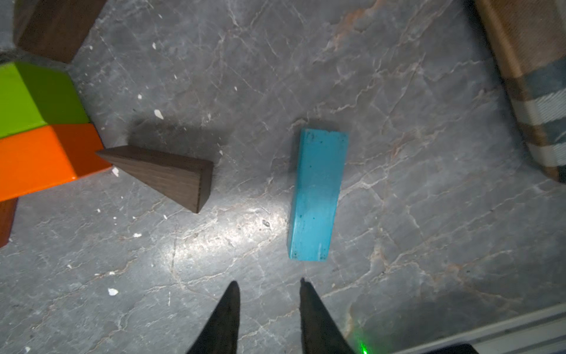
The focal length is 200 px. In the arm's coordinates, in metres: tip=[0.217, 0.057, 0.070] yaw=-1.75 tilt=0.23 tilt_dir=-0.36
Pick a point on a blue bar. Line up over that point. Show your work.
Blue bar: pixel (323, 148)
Going straight down, the gripper lands at: (271, 226)
Error right in the picture ≈ 0.033 m
Error up in the picture ≈ 0.059 m
Picture right, in the arm's axes = (cos(yaw), sin(yaw)) = (cos(-1.75), sin(-1.75)) = (-0.178, -0.984)
Picture up, in the arm's axes = (-sin(yaw), cos(yaw)) = (0.984, -0.178)
Move = error right * picture right + error up * picture up = 0.033 * (-0.178, -0.984) + 0.059 * (0.984, -0.178) = (0.052, -0.043) m
New position = tip + move = (0.217, 0.057) + (0.052, -0.043) = (0.269, 0.014) m
Length of the move = sqrt(0.052^2 + (-0.043)^2) = 0.067 m
Lined up before moving (within 0.02 m)? 0.067 >= 0.02, so no
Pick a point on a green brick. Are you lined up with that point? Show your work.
Green brick: pixel (40, 101)
Going straight down, the gripper lands at: (271, 226)
Error right in the picture ≈ -0.122 m
Error up in the picture ≈ 0.084 m
Picture right, in the arm's axes = (cos(yaw), sin(yaw)) = (cos(-1.75), sin(-1.75)) = (-0.178, -0.984)
Picture up, in the arm's axes = (-sin(yaw), cos(yaw)) = (0.984, -0.178)
Move = error right * picture right + error up * picture up = -0.122 * (-0.178, -0.984) + 0.084 * (0.984, -0.178) = (0.104, 0.105) m
New position = tip + move = (0.217, 0.057) + (0.104, 0.105) = (0.321, 0.162) m
Length of the move = sqrt(0.104^2 + 0.105^2) = 0.148 m
Lined up (within 0.02 m)? 0.148 >= 0.02, so no
